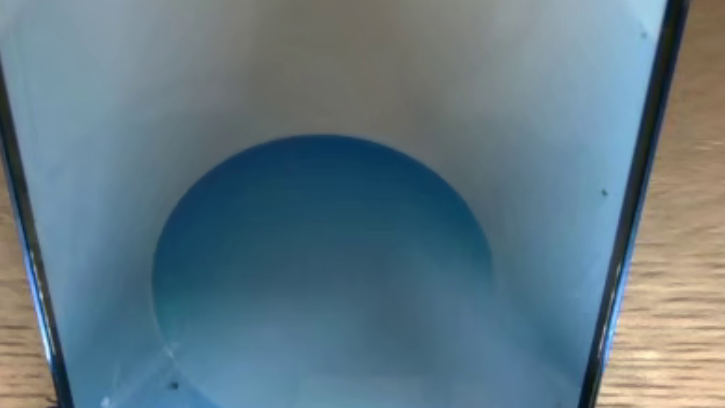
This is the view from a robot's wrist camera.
Of the two, the point at x=249, y=234 and the point at x=714, y=242, the farther is the point at x=714, y=242.
The point at x=419, y=253 appears at a camera distance of 7.5cm.
The range from the camera to the point at x=309, y=377 is 8.0cm.
The point at x=391, y=98 lies at roughly 6.8cm from the camera.
